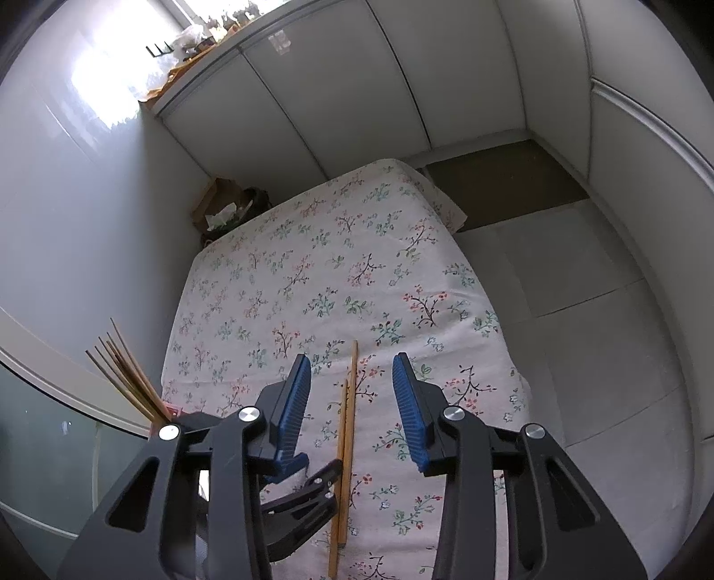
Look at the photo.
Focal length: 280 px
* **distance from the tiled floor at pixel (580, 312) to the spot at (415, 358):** 49.7 cm
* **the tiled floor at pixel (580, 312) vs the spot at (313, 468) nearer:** The spot at (313, 468)
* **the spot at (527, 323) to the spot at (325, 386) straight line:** 48.3 cm
